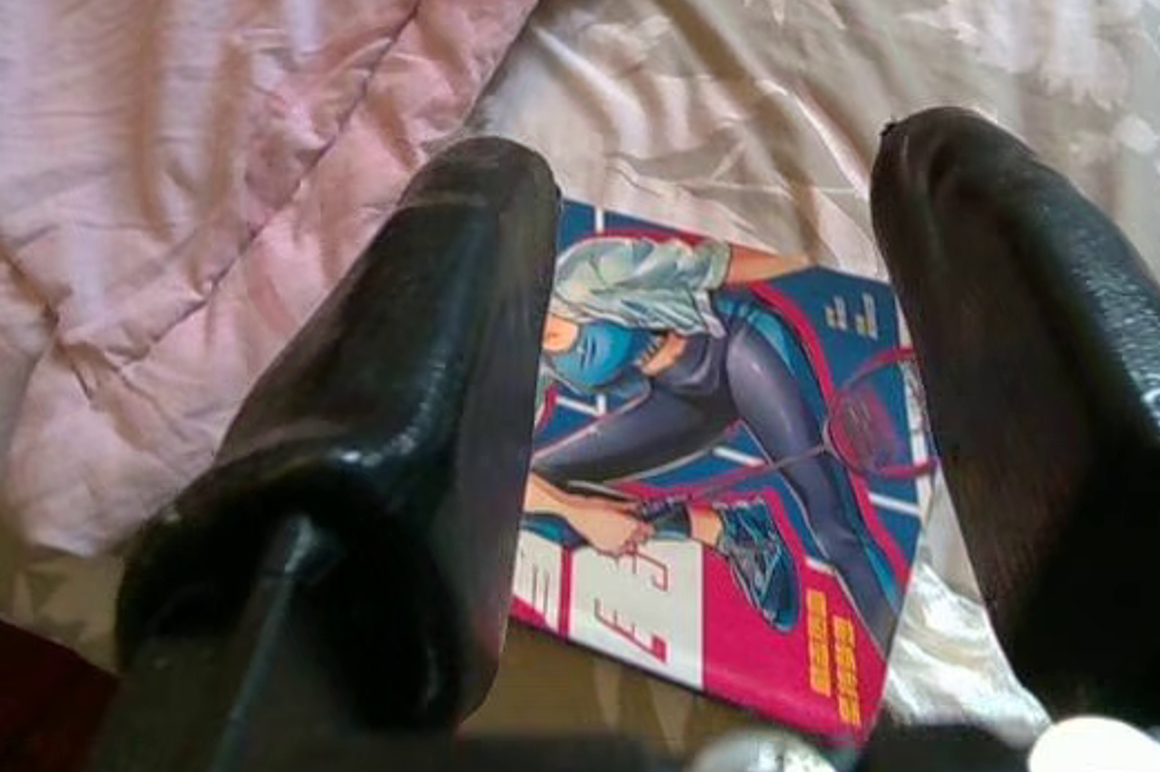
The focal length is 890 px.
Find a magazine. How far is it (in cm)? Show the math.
Location: (713, 454)
Edges: (672, 678), (768, 255)
Span in pixels = sqrt((768 - 672)^2 + (678 - 255)^2) = 434 px
Physical span: about 14.6 cm
Depth = focal length * physical span / span in pixels = 890 * 14.6 / 434 = 29.9 cm
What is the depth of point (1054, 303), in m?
0.064
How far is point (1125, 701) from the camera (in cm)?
7.3
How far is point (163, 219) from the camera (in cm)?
32.0
